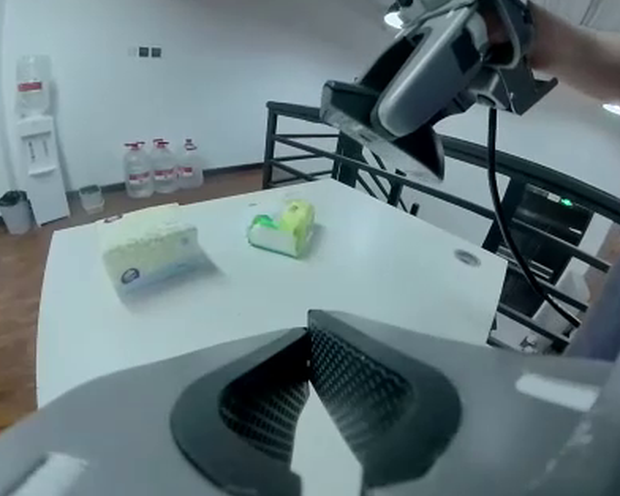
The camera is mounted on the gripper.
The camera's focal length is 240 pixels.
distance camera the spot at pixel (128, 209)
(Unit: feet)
6 ft
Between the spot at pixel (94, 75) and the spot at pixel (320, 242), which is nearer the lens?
the spot at pixel (320, 242)
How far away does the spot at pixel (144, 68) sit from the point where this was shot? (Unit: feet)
5 ft
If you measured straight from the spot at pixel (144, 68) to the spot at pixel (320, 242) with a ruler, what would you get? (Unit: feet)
9 ft
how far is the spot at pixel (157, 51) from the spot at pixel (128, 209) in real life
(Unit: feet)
5 ft
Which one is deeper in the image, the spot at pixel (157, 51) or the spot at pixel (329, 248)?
the spot at pixel (157, 51)
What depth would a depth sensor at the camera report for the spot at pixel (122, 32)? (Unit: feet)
4 ft
